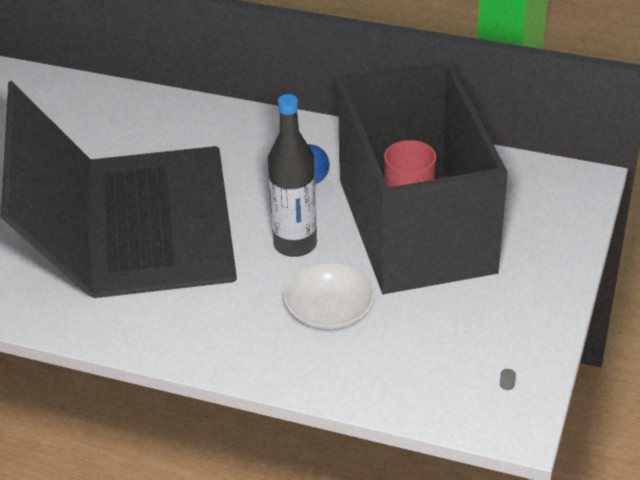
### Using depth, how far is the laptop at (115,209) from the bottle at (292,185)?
around 0.37m

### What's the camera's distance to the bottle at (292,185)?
around 2.17m

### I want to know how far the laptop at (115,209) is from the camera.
around 2.36m

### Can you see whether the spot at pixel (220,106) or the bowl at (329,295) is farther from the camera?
the spot at pixel (220,106)

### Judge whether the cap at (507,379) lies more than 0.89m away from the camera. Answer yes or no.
yes

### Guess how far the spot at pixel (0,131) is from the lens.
around 2.56m

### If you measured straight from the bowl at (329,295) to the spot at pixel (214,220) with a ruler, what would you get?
around 0.27m

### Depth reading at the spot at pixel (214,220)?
around 2.33m

